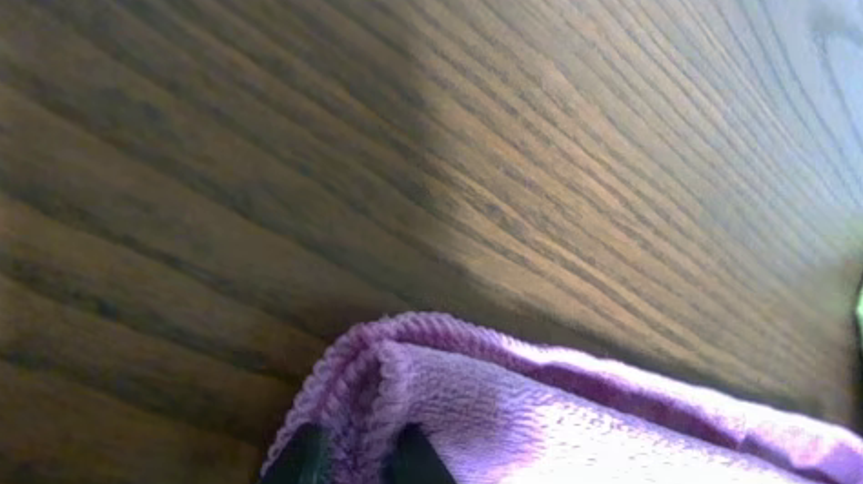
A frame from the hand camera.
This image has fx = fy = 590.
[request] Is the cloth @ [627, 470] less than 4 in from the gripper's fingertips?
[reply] Yes
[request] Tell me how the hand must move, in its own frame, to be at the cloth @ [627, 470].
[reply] 2.7 in to the right, 1.6 in down and 1.3 in forward
